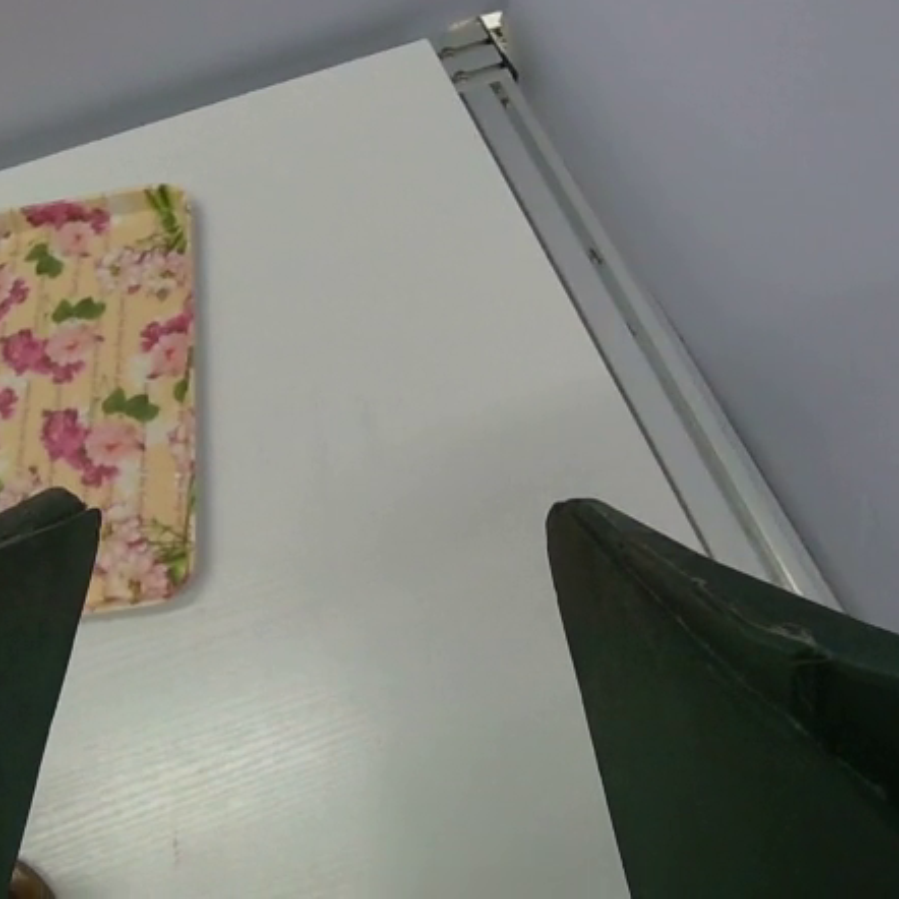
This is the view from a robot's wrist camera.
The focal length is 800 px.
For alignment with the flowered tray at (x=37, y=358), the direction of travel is left.
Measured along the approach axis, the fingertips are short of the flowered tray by 10.7 in.
